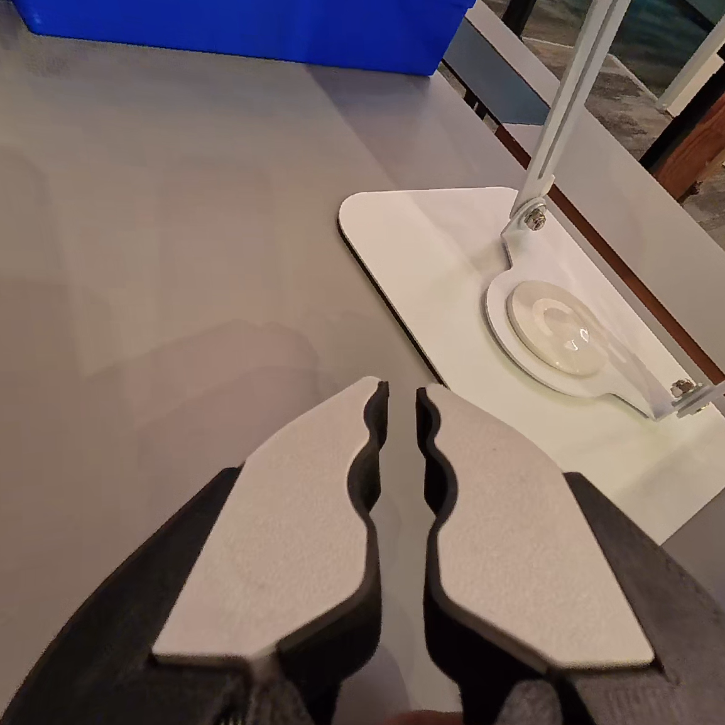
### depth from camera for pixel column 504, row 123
42.0 centimetres

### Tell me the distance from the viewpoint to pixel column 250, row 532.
8.1 centimetres

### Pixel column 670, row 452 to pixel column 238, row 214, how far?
24.3 centimetres

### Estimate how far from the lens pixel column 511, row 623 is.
6.4 centimetres

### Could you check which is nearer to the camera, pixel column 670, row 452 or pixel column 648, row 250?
pixel column 670, row 452

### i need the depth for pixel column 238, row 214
24.9 centimetres

